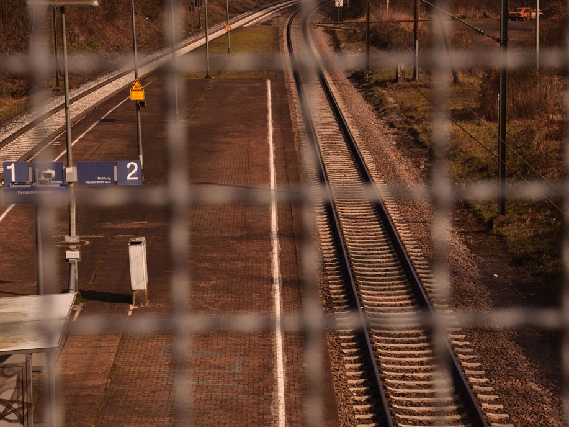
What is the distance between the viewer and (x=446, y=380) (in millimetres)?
9531

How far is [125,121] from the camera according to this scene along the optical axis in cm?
2753

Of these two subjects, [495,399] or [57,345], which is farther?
[495,399]

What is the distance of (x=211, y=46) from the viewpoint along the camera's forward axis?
153 ft

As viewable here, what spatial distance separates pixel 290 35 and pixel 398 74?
56.4 feet

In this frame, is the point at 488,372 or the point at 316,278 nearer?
the point at 488,372

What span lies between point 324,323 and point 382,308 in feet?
3.84

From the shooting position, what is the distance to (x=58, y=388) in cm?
934

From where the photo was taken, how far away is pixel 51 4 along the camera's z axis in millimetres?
11477

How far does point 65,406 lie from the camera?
8.90m

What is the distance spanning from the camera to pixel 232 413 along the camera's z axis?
8.70m

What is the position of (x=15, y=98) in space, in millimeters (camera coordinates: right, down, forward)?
(-12413, -5289, 34063)

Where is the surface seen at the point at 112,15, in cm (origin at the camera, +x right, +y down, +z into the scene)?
(-1211, -1393, 5197)

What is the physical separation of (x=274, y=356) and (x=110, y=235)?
679 cm

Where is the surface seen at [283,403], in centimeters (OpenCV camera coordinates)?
(-1, 230, 890)

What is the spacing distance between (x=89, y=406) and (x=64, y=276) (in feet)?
16.2

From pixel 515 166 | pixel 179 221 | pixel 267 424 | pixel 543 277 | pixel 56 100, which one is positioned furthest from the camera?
pixel 56 100

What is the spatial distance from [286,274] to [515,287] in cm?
403

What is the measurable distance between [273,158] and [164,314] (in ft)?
35.6

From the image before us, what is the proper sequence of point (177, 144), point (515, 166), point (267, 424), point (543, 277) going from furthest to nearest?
point (177, 144)
point (515, 166)
point (543, 277)
point (267, 424)

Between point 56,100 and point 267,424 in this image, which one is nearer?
point 267,424

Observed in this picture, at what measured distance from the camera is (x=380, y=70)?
38.1 meters

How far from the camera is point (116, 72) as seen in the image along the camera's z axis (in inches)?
1571
